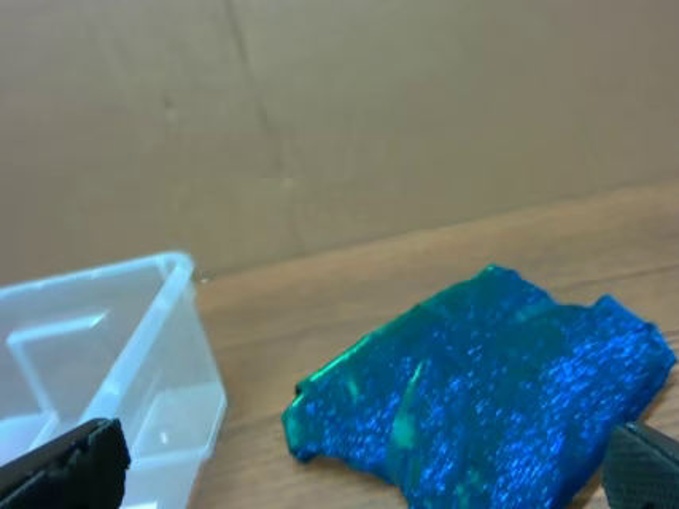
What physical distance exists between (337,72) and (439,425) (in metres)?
0.396

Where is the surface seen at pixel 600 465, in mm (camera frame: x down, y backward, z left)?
(121, -285, -149)

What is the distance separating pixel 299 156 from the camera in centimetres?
60.5

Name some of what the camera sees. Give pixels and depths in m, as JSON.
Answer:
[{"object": "sparkly blue-green cloth", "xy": [496, 390], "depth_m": 0.318}, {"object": "container", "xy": [53, 357], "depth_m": 0.452}]

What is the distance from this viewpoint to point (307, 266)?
62.9cm

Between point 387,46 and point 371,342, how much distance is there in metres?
0.327

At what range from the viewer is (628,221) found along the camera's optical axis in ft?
1.746

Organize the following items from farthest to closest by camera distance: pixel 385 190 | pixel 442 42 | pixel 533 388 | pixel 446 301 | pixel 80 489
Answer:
pixel 385 190, pixel 442 42, pixel 446 301, pixel 533 388, pixel 80 489

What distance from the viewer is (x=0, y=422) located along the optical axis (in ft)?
1.634

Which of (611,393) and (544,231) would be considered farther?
(544,231)

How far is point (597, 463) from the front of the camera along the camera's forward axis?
0.929 ft

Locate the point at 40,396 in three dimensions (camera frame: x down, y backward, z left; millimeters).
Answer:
(128, -474, 269)

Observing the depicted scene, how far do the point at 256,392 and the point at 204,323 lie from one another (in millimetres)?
151

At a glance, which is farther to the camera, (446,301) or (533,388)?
(446,301)

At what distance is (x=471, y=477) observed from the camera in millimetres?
280

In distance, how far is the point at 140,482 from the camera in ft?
1.217

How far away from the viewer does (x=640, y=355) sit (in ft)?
1.038

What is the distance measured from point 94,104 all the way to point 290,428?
0.432 meters
